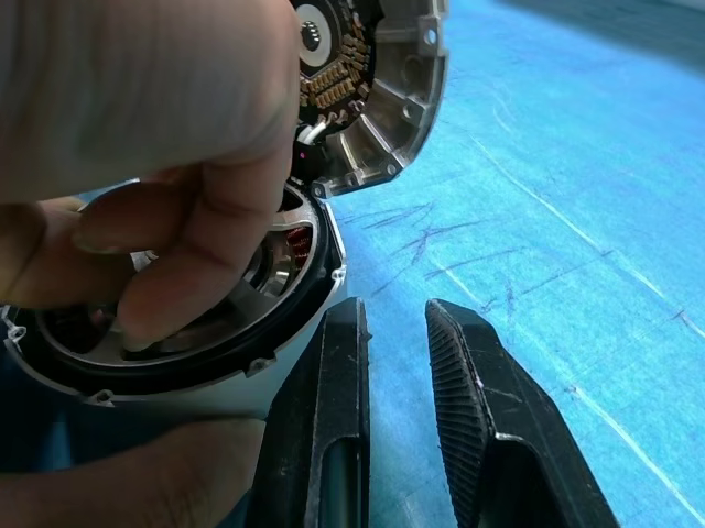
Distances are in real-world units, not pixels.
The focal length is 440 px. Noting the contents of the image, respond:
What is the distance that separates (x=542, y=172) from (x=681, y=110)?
155 mm

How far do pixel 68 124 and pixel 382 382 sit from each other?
0.362 ft

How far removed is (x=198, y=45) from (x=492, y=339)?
68 millimetres

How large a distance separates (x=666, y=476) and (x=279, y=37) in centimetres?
15.0

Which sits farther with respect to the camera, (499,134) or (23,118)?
(499,134)

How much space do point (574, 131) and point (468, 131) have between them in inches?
2.70

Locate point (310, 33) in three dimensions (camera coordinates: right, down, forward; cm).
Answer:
(-1.0, -6.6, 12.4)

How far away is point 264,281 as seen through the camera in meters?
0.118

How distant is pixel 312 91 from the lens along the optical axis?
0.433 ft

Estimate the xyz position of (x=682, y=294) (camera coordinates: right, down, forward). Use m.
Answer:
(0.135, 0.012, 0.172)

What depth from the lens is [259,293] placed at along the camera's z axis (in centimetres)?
11.2

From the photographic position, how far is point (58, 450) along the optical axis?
0.373 ft

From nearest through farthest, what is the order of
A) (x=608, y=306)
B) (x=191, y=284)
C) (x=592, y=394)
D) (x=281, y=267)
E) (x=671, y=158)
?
(x=191, y=284) < (x=281, y=267) < (x=592, y=394) < (x=608, y=306) < (x=671, y=158)

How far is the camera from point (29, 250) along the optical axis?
98 millimetres

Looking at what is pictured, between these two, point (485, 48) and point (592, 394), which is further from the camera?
point (485, 48)

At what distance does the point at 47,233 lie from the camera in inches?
3.98

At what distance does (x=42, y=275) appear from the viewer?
3.99 inches

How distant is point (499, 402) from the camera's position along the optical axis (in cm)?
6.5

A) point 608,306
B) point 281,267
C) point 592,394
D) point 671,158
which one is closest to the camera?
point 281,267

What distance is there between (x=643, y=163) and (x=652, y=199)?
0.123ft

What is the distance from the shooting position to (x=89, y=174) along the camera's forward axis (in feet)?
0.225

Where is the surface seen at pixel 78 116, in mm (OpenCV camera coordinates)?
(-36, -20, 58)

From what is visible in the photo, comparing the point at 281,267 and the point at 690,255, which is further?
the point at 690,255
